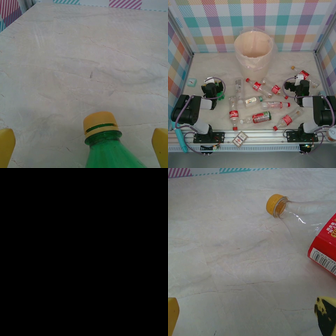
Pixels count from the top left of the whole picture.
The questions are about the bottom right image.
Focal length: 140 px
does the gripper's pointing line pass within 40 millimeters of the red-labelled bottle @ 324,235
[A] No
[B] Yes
A

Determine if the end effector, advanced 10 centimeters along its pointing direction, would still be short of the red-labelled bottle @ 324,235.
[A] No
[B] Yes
A

